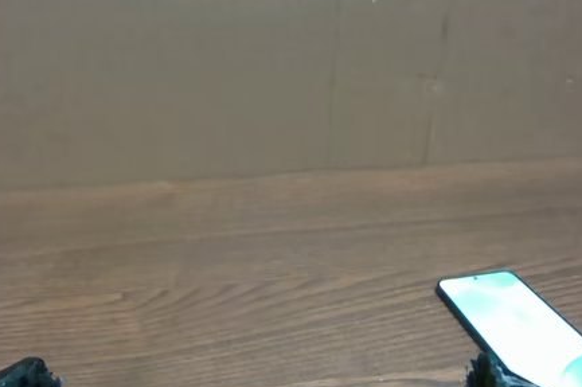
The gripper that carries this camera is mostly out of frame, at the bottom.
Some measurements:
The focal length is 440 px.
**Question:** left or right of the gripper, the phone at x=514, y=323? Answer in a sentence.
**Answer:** That's right.

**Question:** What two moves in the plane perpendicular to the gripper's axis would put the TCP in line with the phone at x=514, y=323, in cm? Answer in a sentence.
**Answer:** The gripper should go 19.4 cm right and 14.3 cm down.

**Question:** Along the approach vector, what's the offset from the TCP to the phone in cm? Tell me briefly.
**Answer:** Roughly 20.1 cm ahead of the tips.

